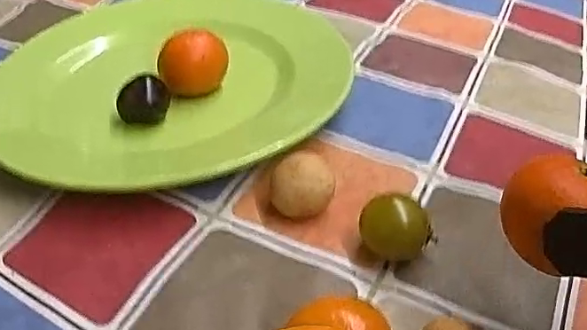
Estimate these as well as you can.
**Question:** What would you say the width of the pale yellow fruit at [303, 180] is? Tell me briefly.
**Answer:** My estimate is 2.7 cm.

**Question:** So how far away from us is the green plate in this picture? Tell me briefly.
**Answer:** 27.5 cm from the camera.

